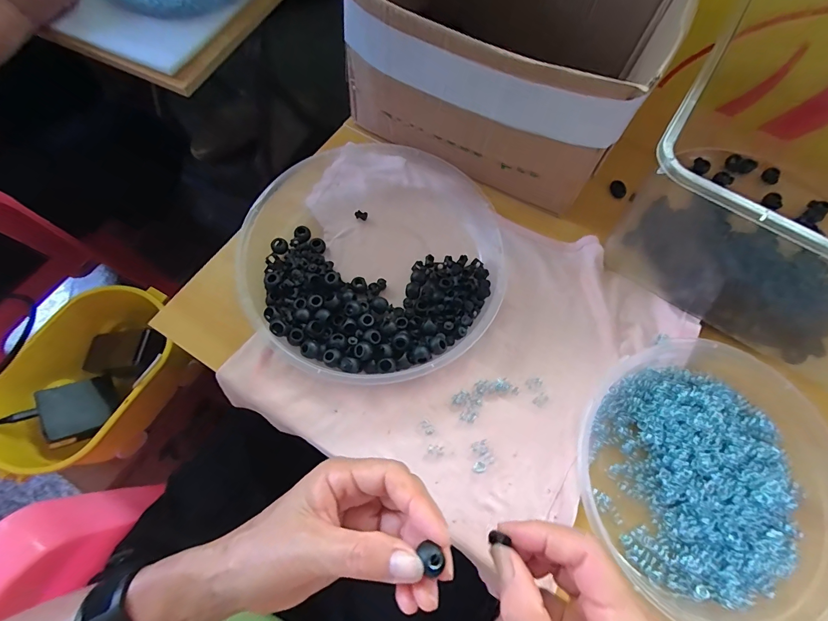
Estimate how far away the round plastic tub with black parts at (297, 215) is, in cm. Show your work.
Edges: (235, 266), (505, 268)
True size ≈ 25.7 cm
Size in the image = √((505 - 235)² + (268 - 266)²) = 270 px
Focal length ≈ 360 px
Distance from the camera = focal length · true size / size in the image = 360 · 25.7 / 270 = 34.3 cm
